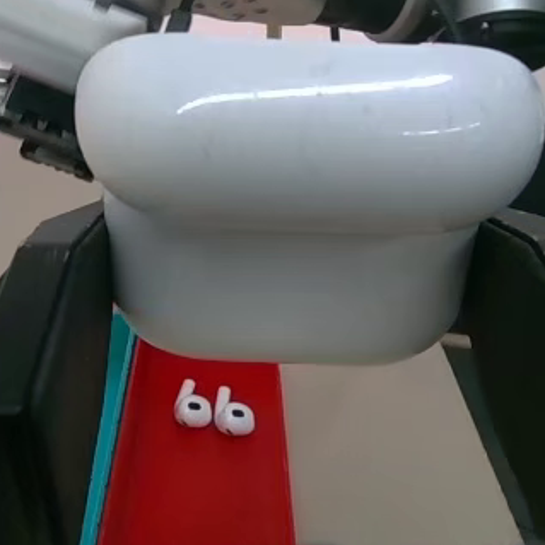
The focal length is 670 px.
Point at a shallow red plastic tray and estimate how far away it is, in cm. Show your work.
Location: (195, 496)
Endpoints: (115, 452), (287, 482)
Size in pixels = √((287 - 115)² + (482 - 452)²) = 175 px
Physical size ≈ 7.4 cm
Distance = focal length × physical size / size in pixels = 670 × 7.4 / 175 = 28.3 cm
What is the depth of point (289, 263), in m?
0.087
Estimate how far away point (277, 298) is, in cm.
9.0
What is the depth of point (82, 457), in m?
0.076
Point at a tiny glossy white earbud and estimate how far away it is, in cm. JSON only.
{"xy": [192, 407], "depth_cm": 31.4}
